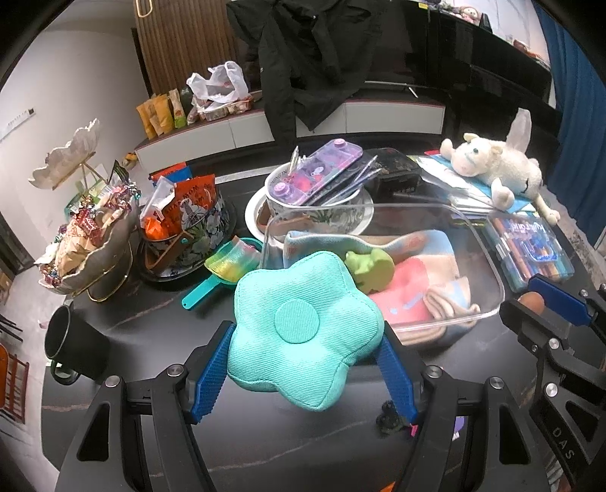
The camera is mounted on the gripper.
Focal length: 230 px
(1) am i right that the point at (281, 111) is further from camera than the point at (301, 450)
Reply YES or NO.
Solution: YES
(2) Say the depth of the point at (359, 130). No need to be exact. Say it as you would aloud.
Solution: one thousand one hundred fifty-eight millimetres
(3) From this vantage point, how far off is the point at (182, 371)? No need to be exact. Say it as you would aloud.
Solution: seventy-two millimetres
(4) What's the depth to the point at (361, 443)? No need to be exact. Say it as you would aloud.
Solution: one hundred seventy-nine millimetres
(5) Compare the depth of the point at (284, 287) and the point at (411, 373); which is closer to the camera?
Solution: the point at (411, 373)
